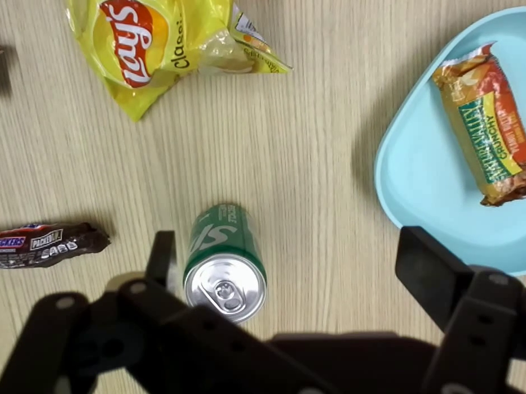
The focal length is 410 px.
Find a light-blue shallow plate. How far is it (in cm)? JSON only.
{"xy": [507, 237], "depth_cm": 35.2}
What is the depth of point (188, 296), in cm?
27.2
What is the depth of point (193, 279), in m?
0.27
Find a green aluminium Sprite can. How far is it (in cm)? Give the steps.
Location: (224, 277)
Opposite edges: (189, 255), (264, 268)
Size in pixels = √((264 − 189)² + (268 − 255)²) = 76 px
True size ≈ 5.1 cm
Depth = focal length × true size / size in pixels = 410 × 5.1 / 76 = 27.5 cm
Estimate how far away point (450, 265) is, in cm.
12.4
